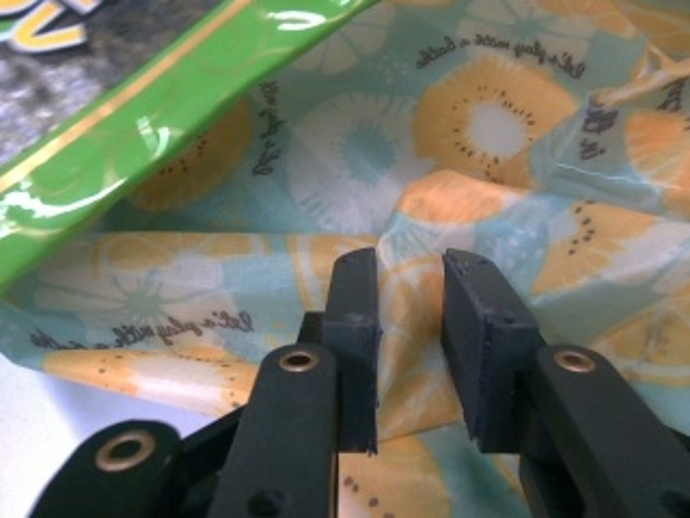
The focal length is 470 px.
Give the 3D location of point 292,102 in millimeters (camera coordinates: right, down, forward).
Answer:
(-16, -47, 143)

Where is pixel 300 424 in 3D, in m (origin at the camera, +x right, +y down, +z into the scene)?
(-0.005, 0.020, 0.056)

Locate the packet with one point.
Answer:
[111, 141]

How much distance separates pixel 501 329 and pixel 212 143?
0.333ft

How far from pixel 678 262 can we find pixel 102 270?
0.120 metres

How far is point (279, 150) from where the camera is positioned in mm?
134

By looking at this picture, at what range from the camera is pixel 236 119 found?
140mm

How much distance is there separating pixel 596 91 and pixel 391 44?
0.064 meters

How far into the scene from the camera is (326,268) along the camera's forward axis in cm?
9.9

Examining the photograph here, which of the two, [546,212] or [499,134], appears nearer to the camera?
[546,212]

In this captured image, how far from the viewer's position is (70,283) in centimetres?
10.4

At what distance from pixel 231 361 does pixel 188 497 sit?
37mm

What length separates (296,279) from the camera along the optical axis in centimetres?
9.9

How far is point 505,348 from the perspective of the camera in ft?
0.236

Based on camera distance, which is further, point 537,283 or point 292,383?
point 537,283

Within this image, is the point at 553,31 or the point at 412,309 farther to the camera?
the point at 553,31

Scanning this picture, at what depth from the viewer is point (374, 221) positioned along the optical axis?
0.107m

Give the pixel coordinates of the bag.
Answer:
[563,162]

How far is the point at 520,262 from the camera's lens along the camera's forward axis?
9.6 centimetres
